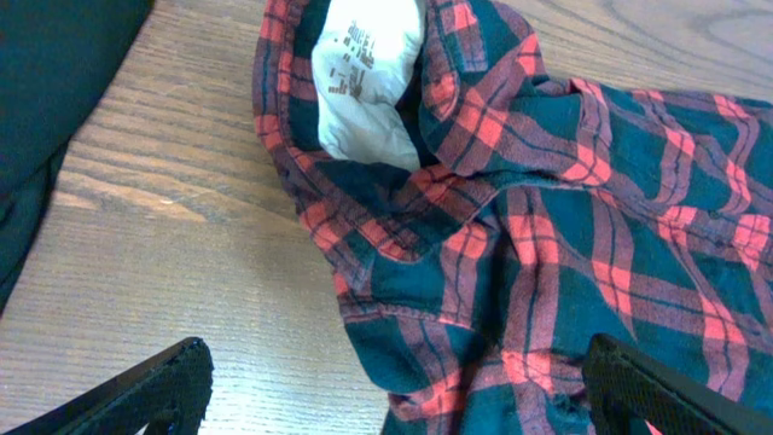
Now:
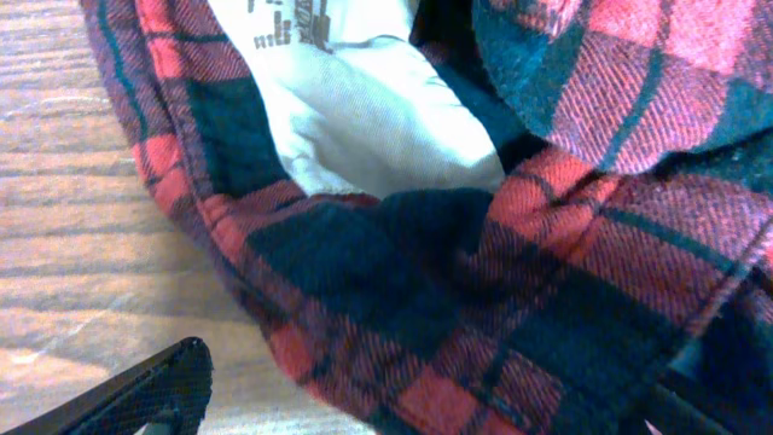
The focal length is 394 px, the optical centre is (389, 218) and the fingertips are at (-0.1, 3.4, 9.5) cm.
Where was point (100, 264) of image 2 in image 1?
[216, 167]
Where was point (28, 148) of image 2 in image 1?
[196, 102]
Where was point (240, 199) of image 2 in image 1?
[305, 152]
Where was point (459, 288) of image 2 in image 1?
[392, 204]
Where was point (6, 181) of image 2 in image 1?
[180, 115]
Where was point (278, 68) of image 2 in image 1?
[333, 102]
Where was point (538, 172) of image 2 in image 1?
[430, 169]
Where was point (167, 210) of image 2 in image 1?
[269, 148]
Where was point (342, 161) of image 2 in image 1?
[349, 150]
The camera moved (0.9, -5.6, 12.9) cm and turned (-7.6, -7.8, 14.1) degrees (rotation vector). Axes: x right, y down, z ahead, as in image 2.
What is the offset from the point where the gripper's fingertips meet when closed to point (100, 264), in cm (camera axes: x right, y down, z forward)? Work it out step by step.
In image 1: (216, 167)
Lens distortion: small
Corrected for the turn = (216, 167) rotated by (7.6, 7.8, -14.1) degrees = (261, 153)
Disparity in x = 261 - 100 = 161 px
Pixels from centre = 261 - 389 = -128 px
Depth = (focal length * move right - pixels from centre * move ahead) / disparity = (394 * 0.9 - (-128) * 12.9) / 161 = (354.6 - (-1651.2)) / 161 = 2005.8 / 161 = 12.5 cm
Right of the camera = (x - centre x) * depth / focal length = (100 - 389) * 12.5 / 394 = -9.2 cm
Down from the camera = (y - centre y) * depth / focal length = (264 - 218) * 12.5 / 394 = 1.5 cm
Offset = (right, down, depth) - fingertips = (-9.2, 1.5, 12.5) - (-0.1, 3.4, 9.5) = (-9.1, -1.9, 3.0) cm
Between the fingers? no
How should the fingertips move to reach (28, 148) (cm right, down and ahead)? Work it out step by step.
In image 1: (196, 102)
Lens distortion: small
Corrected for the turn = (196, 102) rotated by (7.6, 7.8, -14.1) degrees = (224, 96)
Disparity in x = 224 - 28 = 196 px
Pixels from centre = 224 - 389 = -165 px
Depth = (focal length * move right - pixels from centre * move ahead) / disparity = (394 * 0.9 - (-165) * 12.9) / 196 = (354.6 - (-2128.5)) / 196 = 2483.1 / 196 = 12.7 cm
Right of the camera ≈ -11.8 cm
Down from the camera ≈ -2.3 cm
Offset = (right, down, depth) - fingertips = (-11.8, -2.3, 12.7) - (-0.1, 3.4, 9.5) = (-11.7, -5.7, 3.2) cm
Between the fingers? no
